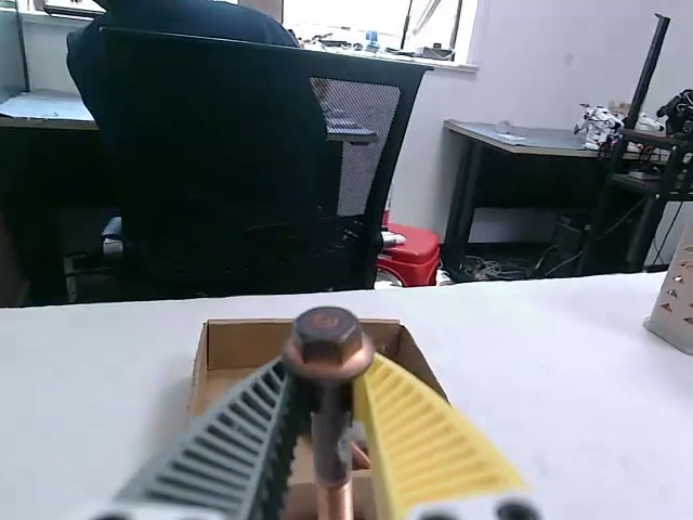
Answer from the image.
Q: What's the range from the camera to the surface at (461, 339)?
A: 486 mm
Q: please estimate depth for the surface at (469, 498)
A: 79 mm
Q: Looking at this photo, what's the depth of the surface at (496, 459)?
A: 86 mm
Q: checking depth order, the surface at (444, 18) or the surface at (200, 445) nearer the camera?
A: the surface at (200, 445)
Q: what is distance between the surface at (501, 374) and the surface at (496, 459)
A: 371 mm
